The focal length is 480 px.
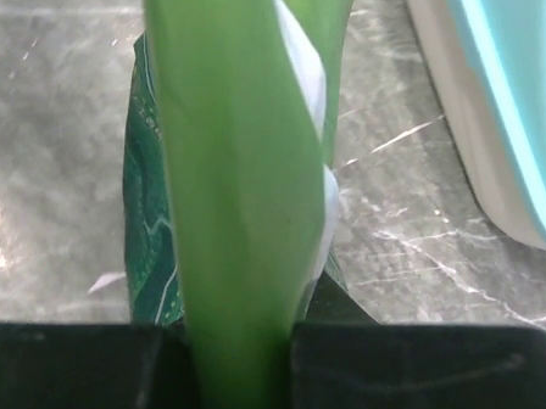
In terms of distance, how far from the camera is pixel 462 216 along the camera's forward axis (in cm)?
39.3

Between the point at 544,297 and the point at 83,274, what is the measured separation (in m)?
0.37

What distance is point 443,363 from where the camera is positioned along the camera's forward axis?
3.2cm

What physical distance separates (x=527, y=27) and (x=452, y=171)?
14.2 cm

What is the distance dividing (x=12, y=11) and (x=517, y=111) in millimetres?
342

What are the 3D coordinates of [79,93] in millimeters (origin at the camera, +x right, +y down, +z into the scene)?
(-130, -76, 330)

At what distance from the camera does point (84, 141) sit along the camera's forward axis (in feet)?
1.08

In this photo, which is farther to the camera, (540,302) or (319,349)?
(540,302)

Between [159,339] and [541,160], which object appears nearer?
[159,339]

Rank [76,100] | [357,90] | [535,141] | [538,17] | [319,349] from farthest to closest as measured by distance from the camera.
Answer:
[357,90] → [76,100] → [535,141] → [538,17] → [319,349]

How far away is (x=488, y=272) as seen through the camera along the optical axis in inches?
15.52

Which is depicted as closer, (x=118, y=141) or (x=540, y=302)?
(x=118, y=141)

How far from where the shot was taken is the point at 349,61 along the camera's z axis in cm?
38.0

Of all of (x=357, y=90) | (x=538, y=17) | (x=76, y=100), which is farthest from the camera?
(x=357, y=90)

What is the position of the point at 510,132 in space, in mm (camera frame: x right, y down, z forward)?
(156, -48, 302)

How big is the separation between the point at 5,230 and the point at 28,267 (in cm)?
2.7

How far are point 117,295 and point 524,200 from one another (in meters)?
0.28

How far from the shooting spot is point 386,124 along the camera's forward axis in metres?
0.39

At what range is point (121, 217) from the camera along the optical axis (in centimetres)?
32.9

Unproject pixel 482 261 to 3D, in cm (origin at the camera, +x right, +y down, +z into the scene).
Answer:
(17.6, 4.8, 39.4)

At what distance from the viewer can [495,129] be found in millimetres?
320

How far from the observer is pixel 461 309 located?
1.261 feet

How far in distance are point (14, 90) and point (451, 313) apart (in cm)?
35.9
